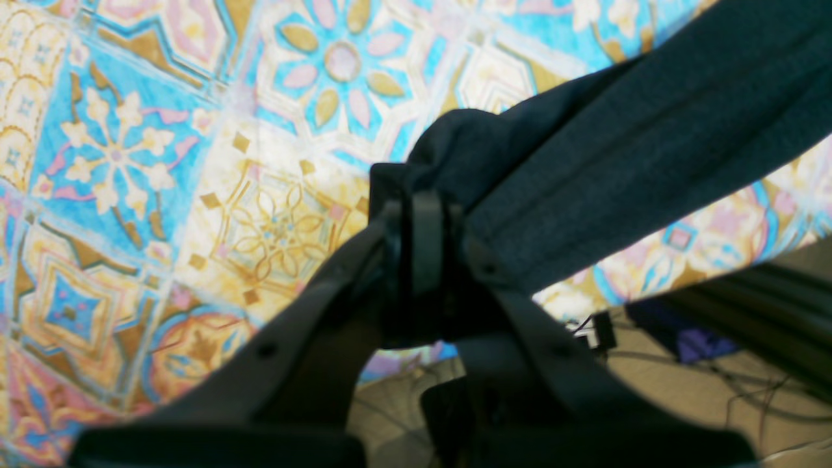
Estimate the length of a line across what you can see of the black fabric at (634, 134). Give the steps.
True size ≈ 7.6 cm
Edges: (607, 68), (670, 222)
Size in pixels = √((670 - 607)² + (222 - 68)²) = 166 px
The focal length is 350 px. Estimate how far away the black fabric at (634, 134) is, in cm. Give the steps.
Depth = focal length × true size / size in pixels = 350 × 7.6 / 166 = 16.0 cm
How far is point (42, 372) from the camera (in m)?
0.201
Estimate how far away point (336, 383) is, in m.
0.073
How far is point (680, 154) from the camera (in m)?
0.150
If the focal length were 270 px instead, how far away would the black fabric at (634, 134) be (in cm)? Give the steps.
Depth = focal length × true size / size in pixels = 270 × 7.6 / 166 = 12.4 cm
